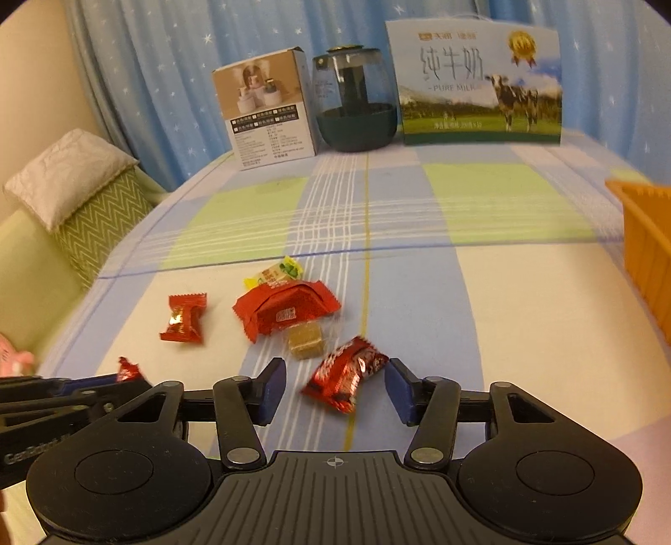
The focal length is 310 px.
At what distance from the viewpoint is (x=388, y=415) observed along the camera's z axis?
15.2 cm

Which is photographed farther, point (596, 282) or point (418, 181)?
point (418, 181)

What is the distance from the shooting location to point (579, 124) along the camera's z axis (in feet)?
1.507

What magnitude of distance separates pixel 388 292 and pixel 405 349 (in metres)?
0.049

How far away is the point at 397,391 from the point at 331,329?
3.75 inches

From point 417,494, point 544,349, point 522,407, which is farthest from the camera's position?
point 544,349

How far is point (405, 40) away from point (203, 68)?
71.1 centimetres

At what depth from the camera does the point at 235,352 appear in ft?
0.667

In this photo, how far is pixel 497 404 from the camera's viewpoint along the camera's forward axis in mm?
74

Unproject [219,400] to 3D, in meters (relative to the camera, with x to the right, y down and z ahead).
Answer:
(-0.032, 0.031, 0.081)

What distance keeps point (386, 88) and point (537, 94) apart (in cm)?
23.8

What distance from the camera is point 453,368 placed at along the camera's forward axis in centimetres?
16.4

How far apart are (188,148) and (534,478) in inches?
50.10

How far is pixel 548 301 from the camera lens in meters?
0.180

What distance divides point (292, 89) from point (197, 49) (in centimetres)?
61.6

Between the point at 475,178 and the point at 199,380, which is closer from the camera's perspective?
the point at 199,380

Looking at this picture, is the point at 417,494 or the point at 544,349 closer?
the point at 417,494

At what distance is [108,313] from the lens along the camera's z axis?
10.62 inches

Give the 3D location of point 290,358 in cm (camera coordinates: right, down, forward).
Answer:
(-2.7, 4.2, 19.2)

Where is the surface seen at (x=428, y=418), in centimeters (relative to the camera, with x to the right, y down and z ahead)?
(2.4, 3.2, 7.3)

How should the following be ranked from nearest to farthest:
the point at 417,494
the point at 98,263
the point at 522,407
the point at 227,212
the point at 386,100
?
the point at 417,494
the point at 522,407
the point at 227,212
the point at 386,100
the point at 98,263

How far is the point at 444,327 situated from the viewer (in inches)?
7.33

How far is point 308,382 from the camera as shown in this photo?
16.5cm
